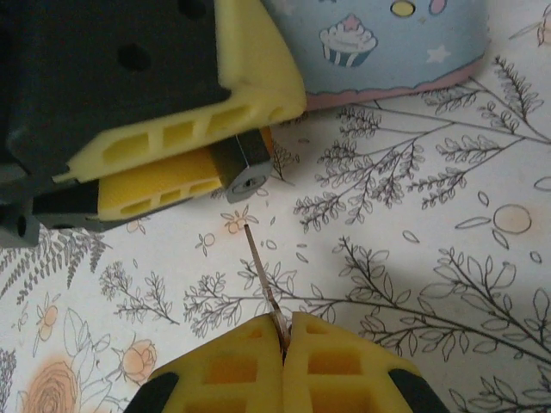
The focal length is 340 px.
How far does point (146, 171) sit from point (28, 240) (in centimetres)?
4.1

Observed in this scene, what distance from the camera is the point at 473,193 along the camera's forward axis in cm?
10.2

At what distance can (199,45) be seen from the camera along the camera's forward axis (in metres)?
0.067

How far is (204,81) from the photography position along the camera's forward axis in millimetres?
65

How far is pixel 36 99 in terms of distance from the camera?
0.053 meters

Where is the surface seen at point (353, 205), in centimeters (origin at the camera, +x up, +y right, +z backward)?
(0.0, 2.7, -12.0)

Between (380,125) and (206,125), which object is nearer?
(206,125)

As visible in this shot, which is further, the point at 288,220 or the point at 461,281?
the point at 288,220

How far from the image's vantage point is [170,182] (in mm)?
102

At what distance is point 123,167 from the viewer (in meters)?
0.078

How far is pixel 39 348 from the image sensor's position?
0.172m

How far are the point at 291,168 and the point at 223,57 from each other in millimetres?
73

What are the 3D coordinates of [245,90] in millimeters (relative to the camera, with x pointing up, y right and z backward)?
(25, -7, -72)

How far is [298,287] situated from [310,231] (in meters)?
0.021

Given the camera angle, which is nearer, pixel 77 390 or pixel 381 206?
pixel 381 206

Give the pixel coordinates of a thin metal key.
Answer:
(261, 275)

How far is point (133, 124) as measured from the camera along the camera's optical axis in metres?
0.064

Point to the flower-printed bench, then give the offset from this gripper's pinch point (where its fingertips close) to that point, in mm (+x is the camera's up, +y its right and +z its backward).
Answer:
(413, 215), offset (33, 43, -15)

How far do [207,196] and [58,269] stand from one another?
0.347 ft

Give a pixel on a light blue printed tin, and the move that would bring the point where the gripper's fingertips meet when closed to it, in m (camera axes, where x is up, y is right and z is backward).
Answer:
[380, 43], offset (0.085, 0.030, -0.007)
